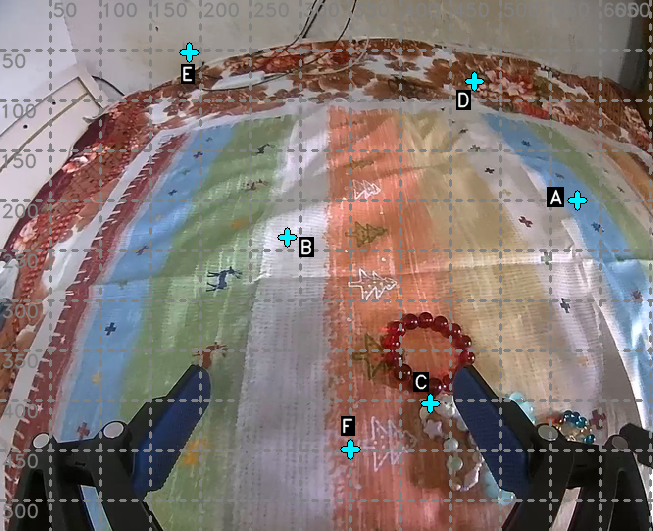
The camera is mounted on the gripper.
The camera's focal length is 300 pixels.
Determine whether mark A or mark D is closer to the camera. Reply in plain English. The nearer to the camera, of mark A and mark D, is mark A.
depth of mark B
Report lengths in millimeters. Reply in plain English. Along the camera's viewing axis, mark B is 310 mm out.
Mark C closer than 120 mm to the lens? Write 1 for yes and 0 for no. 0
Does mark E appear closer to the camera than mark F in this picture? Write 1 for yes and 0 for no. 0
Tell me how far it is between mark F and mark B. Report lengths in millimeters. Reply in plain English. Straight-line distance, mark F to mark B: 212 mm.
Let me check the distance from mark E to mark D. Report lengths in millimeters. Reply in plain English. Measured point to point, mark E and mark D are 846 mm apart.
